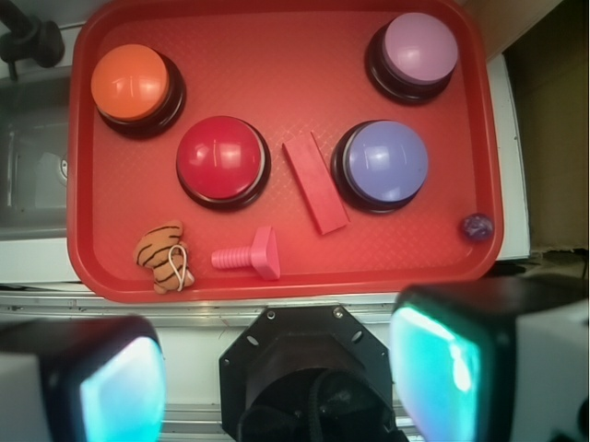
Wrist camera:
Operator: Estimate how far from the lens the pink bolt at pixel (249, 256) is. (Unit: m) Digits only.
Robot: 0.261
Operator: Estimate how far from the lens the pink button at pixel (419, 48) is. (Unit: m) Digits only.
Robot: 0.264
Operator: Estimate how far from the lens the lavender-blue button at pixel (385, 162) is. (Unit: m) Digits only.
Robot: 0.259
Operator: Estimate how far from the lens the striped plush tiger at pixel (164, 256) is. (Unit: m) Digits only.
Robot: 0.251
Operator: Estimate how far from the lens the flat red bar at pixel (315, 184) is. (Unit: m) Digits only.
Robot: 0.275
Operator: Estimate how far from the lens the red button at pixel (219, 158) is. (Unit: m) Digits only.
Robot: 0.255
